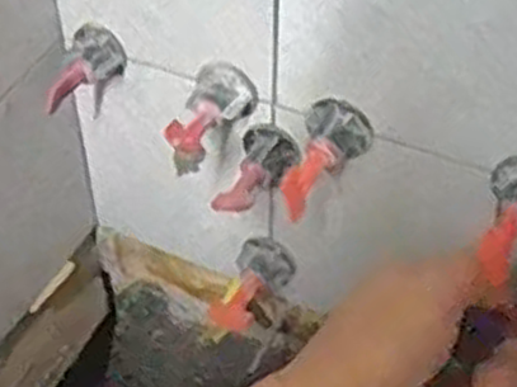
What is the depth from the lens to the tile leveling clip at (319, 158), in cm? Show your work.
Edges: (368, 118), (283, 204)
Physical size across the view ≈ 5.6 cm
Size in the image = √((368 - 283)² + (204 - 118)²) = 121 px
Focal length ≈ 930 px
Distance = focal length · physical size / size in the image = 930 · 5.6 / 121 = 43.0 cm
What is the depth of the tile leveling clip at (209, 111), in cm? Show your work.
Edges: (253, 82), (174, 165)
Physical size across the view ≈ 5.6 cm
Size in the image = √((253 - 174)² + (165 - 82)²) = 115 px
Distance = focal length · physical size / size in the image = 930 · 5.6 / 115 = 45.3 cm
